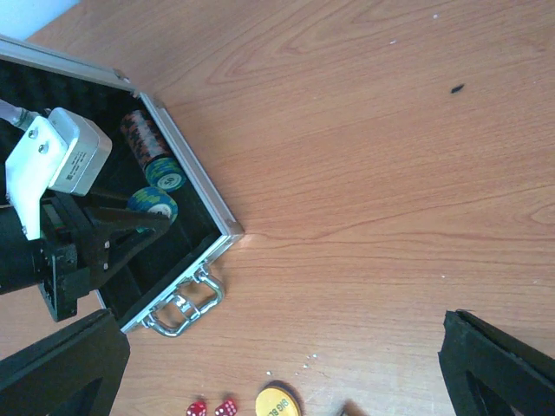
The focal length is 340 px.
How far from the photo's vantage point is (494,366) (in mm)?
70

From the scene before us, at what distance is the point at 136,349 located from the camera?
1.403 ft

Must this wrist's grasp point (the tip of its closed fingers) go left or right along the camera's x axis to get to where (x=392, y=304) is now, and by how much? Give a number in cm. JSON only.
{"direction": "right", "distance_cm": 9.5}

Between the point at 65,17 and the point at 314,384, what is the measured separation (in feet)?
2.05

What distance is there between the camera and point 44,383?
64 millimetres

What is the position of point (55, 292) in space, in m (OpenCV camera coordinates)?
(-0.140, 0.054, 0.212)

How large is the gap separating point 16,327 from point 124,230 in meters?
0.48

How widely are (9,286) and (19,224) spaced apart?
4.1 centimetres

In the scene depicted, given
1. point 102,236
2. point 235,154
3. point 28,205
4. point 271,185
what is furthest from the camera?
point 235,154

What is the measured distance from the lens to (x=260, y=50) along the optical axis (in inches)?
13.82

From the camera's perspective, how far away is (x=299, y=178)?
1.072 feet

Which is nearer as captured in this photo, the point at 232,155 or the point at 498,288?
the point at 498,288

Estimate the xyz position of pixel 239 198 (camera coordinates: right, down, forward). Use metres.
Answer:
(-0.040, -0.010, 0.359)

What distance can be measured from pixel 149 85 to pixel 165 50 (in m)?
0.05

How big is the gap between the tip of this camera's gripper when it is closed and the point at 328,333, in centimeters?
23.3

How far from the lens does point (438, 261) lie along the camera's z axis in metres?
0.27

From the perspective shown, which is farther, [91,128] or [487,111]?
[487,111]

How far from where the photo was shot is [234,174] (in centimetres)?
36.3

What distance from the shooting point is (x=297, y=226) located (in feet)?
1.07

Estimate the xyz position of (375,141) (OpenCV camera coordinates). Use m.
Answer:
(0.084, -0.057, 0.294)

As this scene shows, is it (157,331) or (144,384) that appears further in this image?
(144,384)

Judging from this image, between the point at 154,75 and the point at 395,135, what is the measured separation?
30.8 cm

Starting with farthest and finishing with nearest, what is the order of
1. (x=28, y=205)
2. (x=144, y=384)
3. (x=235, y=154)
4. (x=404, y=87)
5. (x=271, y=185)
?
(x=144, y=384), (x=235, y=154), (x=271, y=185), (x=404, y=87), (x=28, y=205)

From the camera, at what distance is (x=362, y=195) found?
0.978 feet

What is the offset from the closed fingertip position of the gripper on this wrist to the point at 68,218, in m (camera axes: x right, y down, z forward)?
(-0.139, -0.026, 0.125)

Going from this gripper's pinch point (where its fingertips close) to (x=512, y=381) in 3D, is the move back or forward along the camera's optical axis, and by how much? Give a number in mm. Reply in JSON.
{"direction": "back", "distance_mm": 31}

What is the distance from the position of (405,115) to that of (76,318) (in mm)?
507
